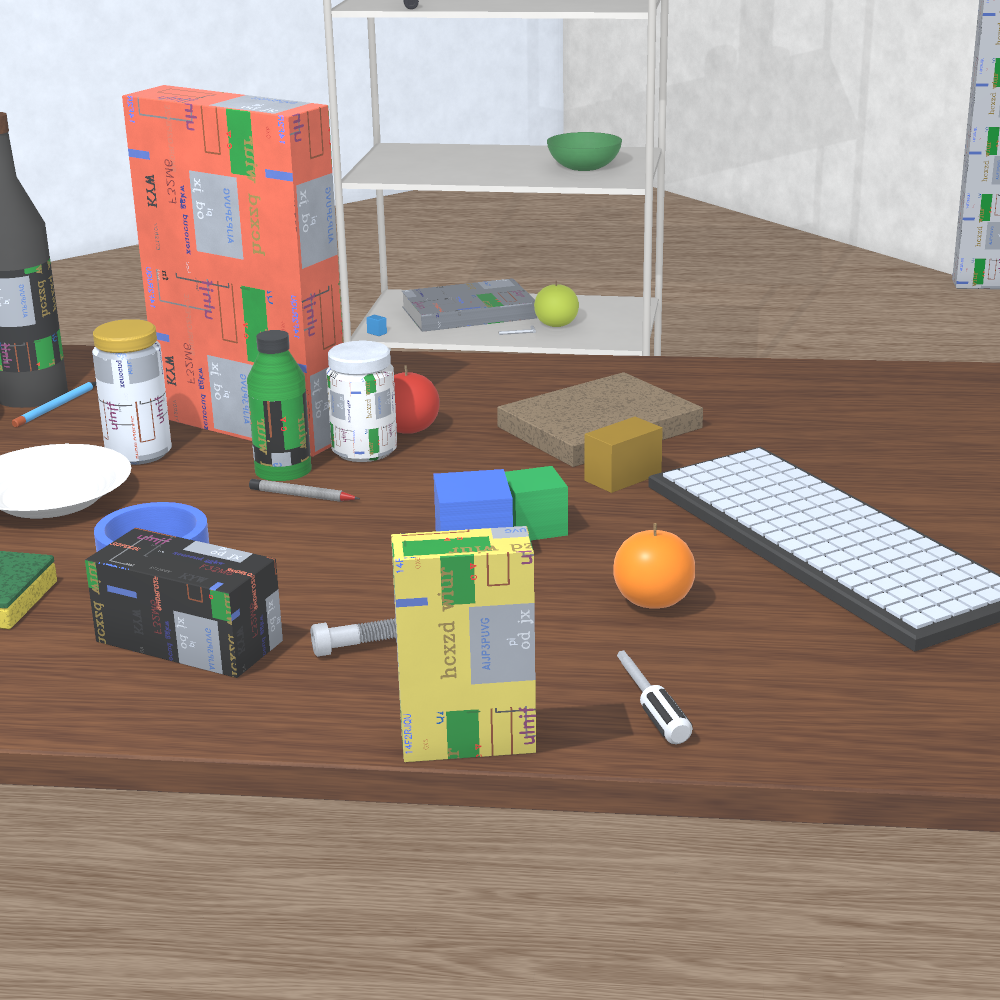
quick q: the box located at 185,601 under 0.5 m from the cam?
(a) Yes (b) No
(b) No
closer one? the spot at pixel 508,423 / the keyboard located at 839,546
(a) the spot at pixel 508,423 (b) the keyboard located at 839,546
(b) the keyboard located at 839,546
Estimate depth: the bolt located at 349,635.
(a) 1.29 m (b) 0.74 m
(a) 1.29 m
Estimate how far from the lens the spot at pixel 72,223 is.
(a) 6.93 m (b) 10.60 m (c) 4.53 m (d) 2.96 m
(c) 4.53 m
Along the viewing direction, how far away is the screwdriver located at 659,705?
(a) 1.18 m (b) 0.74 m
(a) 1.18 m
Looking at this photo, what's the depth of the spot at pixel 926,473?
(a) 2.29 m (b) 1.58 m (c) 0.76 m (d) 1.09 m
(b) 1.58 m
